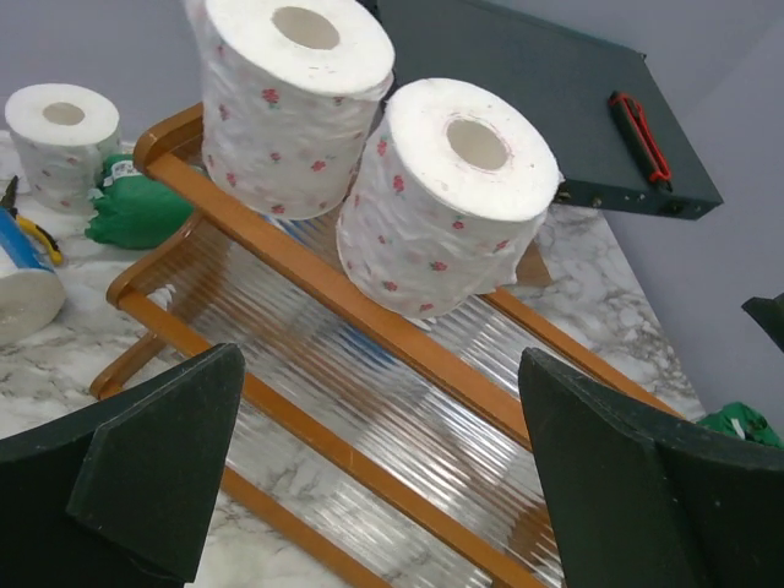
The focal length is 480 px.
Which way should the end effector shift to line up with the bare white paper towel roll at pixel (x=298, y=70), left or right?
Left

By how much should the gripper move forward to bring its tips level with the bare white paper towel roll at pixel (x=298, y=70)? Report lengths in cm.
17.6 centimetres

